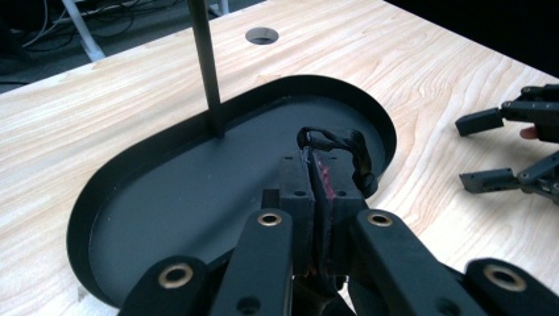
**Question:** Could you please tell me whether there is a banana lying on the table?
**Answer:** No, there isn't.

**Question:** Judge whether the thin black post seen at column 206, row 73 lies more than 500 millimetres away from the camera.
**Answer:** no

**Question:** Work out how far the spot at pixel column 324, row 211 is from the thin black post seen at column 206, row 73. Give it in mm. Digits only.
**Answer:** 184

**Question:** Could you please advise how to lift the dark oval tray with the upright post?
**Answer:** Please support it from underneath with a steady grip on both sides, keeping it level so the post doesn't tip it over.

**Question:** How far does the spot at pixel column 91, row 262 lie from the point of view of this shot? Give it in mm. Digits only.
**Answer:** 217

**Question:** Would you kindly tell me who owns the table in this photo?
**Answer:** I'm sorry, but I can't tell who owns the table from the photo.

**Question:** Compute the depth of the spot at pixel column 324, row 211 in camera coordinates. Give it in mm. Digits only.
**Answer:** 80

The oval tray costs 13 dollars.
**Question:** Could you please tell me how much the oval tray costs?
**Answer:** The oval tray costs 13 dollars.

